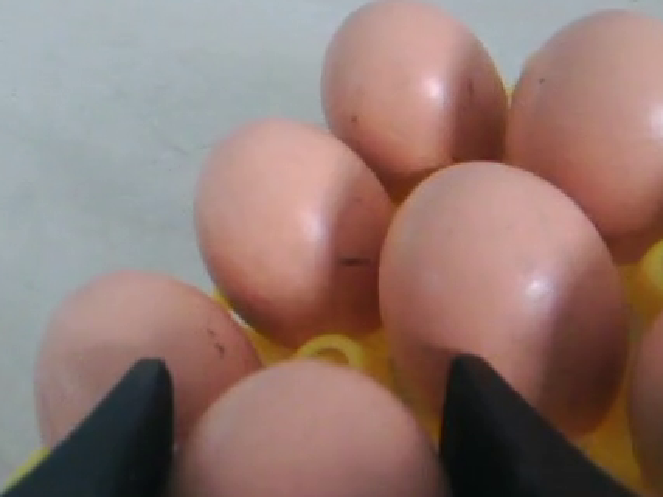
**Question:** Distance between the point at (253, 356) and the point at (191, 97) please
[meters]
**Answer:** 0.182

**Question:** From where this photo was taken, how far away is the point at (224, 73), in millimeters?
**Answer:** 310

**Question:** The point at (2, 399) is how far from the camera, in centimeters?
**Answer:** 23.4

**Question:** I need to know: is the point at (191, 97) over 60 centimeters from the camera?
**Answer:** nope

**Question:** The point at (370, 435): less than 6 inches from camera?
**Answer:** yep

